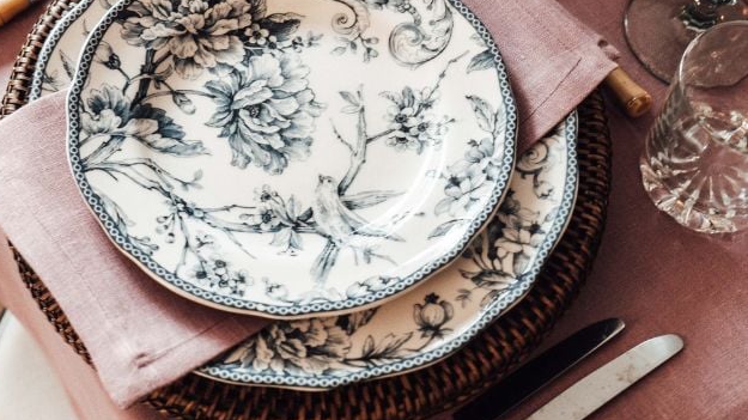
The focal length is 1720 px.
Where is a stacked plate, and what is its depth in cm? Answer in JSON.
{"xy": [308, 146], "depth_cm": 89.1}
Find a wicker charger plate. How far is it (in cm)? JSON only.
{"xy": [388, 390], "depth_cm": 82.1}
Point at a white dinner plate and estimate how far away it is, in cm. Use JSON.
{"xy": [402, 314], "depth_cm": 82.7}
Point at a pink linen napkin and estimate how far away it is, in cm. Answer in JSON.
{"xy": [188, 328], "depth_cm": 82.1}
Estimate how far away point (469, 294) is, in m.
0.829
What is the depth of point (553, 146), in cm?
87.0
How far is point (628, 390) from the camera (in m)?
0.868
